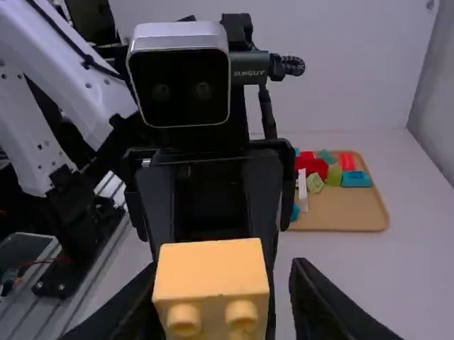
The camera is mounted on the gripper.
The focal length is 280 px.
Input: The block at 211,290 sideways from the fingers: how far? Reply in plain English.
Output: It's 5mm left.
